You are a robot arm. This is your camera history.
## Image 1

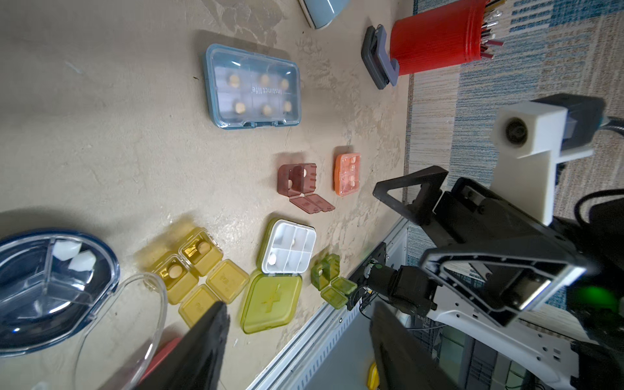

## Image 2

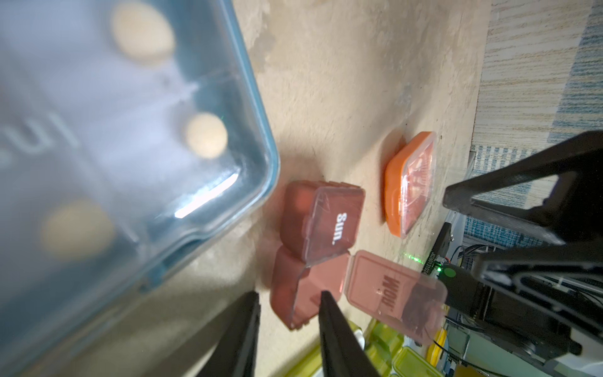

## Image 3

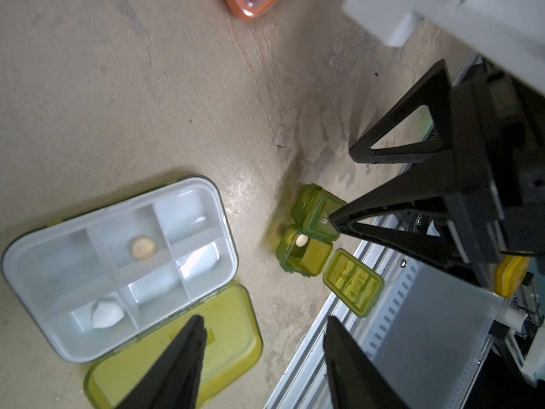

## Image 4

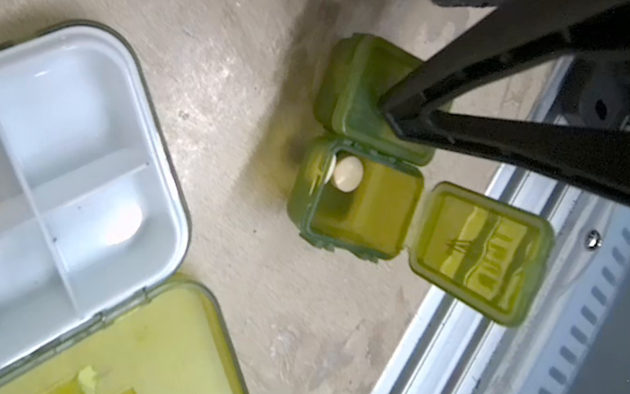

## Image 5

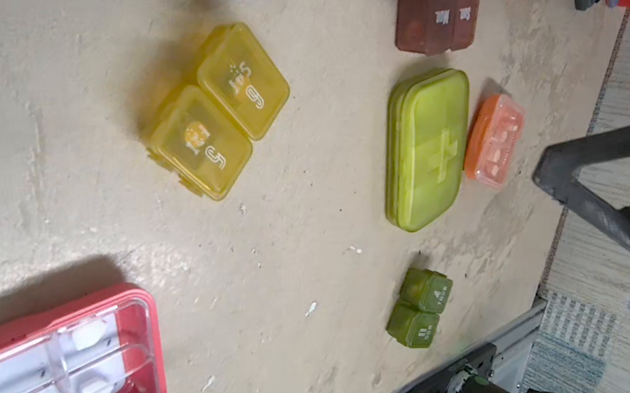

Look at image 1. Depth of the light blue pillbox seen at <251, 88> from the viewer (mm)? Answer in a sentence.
The distance from the camera to the light blue pillbox seen at <251, 88> is 216 mm.
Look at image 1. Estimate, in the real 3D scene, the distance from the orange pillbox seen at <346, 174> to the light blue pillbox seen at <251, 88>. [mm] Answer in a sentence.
A straight line from the orange pillbox seen at <346, 174> to the light blue pillbox seen at <251, 88> would be 216 mm long.
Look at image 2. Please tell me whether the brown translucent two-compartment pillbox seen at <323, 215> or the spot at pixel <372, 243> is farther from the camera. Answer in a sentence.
When the brown translucent two-compartment pillbox seen at <323, 215> and the spot at pixel <372, 243> are compared by camera distance, the farther is the spot at pixel <372, 243>.
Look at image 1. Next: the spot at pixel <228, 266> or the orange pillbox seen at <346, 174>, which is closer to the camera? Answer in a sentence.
Weighing the spot at pixel <228, 266> against the orange pillbox seen at <346, 174> for camera distance, the nearer is the spot at pixel <228, 266>.
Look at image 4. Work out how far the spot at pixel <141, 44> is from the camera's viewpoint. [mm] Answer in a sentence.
In camera coordinates, the spot at pixel <141, 44> has a depth of 138 mm.
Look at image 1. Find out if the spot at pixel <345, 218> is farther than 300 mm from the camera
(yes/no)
yes
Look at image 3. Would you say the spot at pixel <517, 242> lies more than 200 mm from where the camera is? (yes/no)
no
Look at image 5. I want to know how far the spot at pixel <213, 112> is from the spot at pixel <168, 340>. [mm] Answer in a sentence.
The estimated distance from the spot at pixel <168, 340> to the spot at pixel <213, 112> is 105 mm.
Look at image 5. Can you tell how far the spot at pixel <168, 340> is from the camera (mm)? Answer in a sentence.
The spot at pixel <168, 340> lies at roughly 215 mm from the camera.
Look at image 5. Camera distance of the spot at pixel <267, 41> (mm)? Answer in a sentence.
Looking through the camera, the spot at pixel <267, 41> is about 214 mm away.
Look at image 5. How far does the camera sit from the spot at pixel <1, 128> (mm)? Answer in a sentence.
Seen from the camera, the spot at pixel <1, 128> lies at a depth of 148 mm.
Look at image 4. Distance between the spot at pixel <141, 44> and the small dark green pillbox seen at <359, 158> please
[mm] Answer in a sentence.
The straight-line distance between the spot at pixel <141, 44> and the small dark green pillbox seen at <359, 158> is 70 mm.
